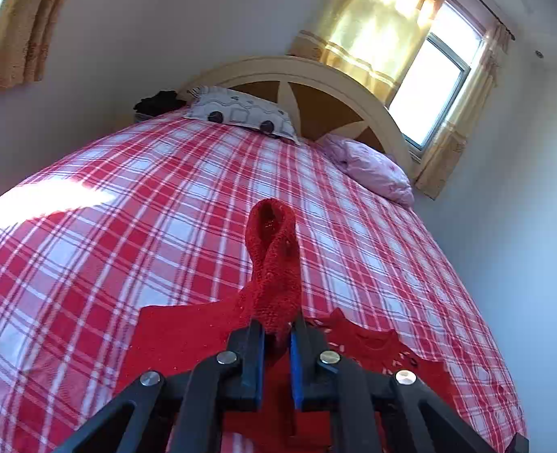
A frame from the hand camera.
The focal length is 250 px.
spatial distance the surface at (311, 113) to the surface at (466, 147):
55 in
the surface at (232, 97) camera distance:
45 in
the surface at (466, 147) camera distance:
63 in
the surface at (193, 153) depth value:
28 in
